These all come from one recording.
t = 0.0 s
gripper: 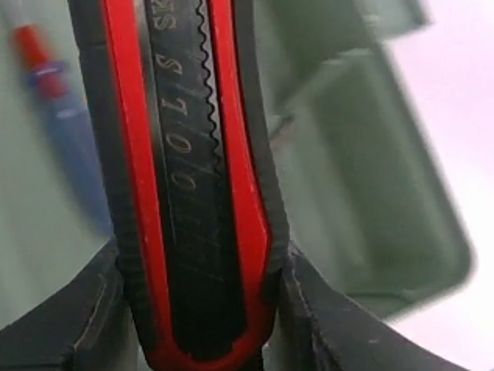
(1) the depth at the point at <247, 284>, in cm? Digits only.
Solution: 11.4
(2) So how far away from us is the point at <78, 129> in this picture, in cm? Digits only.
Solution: 30.1
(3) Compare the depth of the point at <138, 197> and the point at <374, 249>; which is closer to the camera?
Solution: point at <138, 197>
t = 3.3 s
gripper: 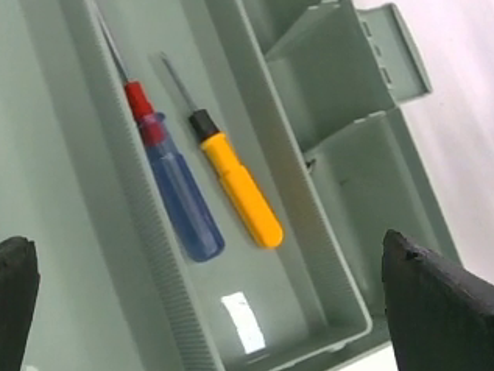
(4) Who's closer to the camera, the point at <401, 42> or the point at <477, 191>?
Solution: point at <401, 42>
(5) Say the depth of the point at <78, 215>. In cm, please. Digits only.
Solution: 29.3
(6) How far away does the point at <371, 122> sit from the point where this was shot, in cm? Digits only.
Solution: 51.2
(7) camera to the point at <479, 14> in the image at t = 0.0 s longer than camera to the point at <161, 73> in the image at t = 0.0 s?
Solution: Yes
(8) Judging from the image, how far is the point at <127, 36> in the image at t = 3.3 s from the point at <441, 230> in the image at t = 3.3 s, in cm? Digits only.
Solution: 28.2
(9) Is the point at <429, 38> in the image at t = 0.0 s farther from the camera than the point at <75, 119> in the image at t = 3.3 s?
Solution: Yes
